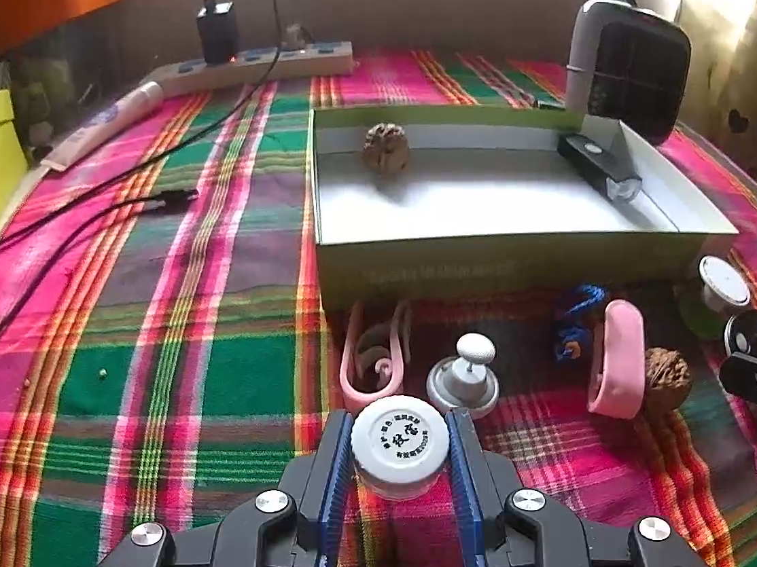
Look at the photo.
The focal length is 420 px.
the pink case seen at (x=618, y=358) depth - 14cm
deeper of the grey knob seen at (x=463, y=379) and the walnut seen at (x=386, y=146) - the walnut
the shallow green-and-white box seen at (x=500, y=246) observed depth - 16cm
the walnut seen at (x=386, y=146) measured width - 3cm
